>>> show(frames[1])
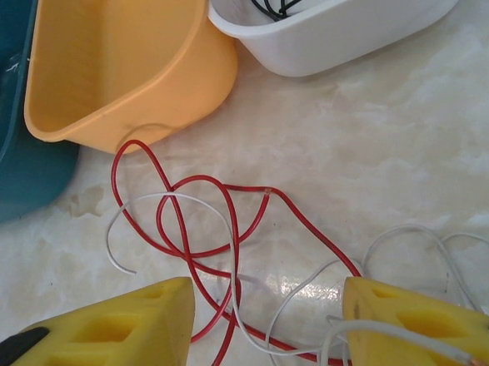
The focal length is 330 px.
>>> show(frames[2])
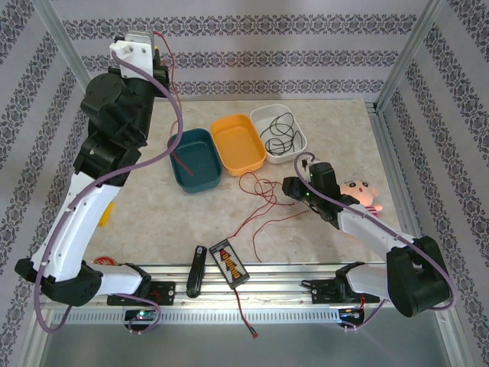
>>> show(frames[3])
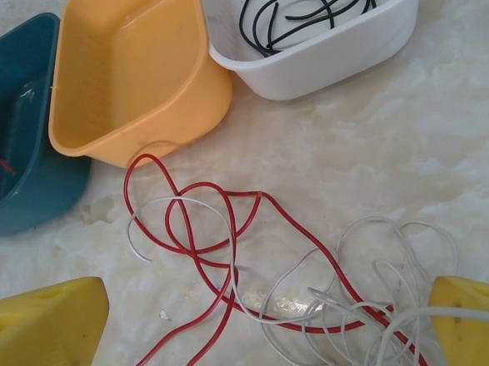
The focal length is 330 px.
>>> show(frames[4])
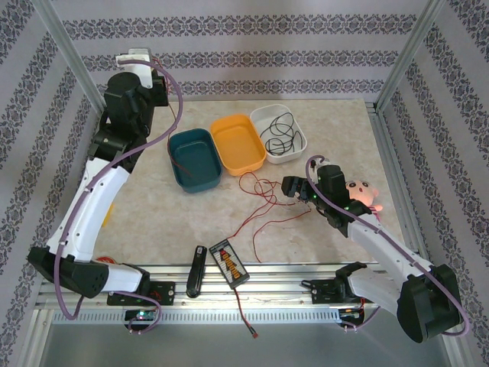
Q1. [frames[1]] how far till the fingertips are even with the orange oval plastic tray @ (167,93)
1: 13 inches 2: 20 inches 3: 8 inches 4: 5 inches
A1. 4: 5 inches

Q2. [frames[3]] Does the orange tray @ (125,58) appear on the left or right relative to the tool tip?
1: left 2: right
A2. 1: left

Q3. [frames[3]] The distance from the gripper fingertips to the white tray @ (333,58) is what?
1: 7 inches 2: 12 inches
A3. 1: 7 inches

